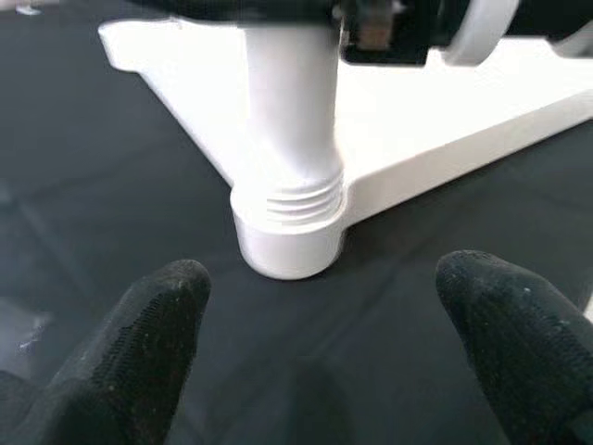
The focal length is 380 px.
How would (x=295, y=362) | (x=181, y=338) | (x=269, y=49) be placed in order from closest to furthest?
(x=181, y=338)
(x=269, y=49)
(x=295, y=362)

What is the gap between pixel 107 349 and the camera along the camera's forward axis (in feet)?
0.211

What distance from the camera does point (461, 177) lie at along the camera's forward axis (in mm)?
263

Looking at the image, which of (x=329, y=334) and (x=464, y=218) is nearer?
(x=329, y=334)

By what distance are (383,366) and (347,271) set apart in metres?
0.051

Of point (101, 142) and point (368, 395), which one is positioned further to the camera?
point (101, 142)

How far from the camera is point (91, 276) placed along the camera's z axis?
18.4 centimetres

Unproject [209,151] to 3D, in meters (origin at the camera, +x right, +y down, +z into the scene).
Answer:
(-0.056, -0.049, 0.258)

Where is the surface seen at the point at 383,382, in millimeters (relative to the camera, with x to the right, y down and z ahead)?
(36, 63, 154)

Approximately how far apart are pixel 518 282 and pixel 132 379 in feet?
0.239

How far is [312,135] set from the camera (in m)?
0.143

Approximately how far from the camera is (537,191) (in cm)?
25.7

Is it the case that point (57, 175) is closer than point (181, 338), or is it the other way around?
point (181, 338)

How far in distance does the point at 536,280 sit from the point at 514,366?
17 millimetres

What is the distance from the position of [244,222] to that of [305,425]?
0.085 m

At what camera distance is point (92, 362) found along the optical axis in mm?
62

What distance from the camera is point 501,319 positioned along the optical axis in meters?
0.076

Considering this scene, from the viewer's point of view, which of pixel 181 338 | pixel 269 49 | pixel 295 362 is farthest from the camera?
pixel 295 362

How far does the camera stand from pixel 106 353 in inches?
2.51

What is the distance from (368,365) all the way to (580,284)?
5.17 inches

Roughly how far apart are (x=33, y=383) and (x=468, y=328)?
0.152 metres

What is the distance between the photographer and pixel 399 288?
18.9 cm

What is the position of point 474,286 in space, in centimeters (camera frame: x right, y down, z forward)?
(3.8, 1.3, 7.9)
